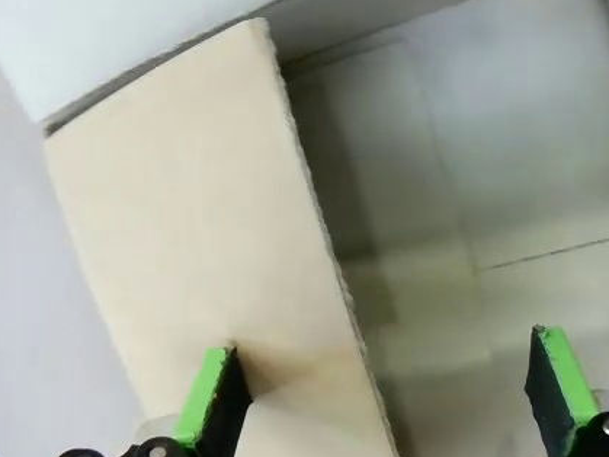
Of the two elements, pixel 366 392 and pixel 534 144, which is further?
pixel 534 144

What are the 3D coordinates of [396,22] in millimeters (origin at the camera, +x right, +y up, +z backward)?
(40, 92, -221)

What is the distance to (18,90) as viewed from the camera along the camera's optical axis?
0.174 m

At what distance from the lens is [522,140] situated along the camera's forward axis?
220 millimetres

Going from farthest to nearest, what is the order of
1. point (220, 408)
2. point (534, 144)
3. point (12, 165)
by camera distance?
point (12, 165) > point (534, 144) > point (220, 408)

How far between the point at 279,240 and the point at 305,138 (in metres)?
0.116

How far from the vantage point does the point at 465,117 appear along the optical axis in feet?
0.741

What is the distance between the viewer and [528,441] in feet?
0.850

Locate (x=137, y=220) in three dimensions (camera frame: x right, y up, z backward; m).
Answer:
(-0.056, 0.002, -0.172)

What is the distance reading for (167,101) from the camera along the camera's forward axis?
0.502ft

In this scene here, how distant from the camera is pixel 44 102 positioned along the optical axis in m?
0.175

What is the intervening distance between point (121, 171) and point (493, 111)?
158 mm

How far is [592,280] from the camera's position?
0.225 meters

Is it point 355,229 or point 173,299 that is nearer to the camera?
point 173,299

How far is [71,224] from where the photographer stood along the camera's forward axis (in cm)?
18.9

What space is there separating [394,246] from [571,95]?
0.363 feet

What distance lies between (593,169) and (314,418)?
0.161 metres

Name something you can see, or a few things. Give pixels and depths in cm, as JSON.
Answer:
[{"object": "box floor", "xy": [531, 156], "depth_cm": 22.0}]
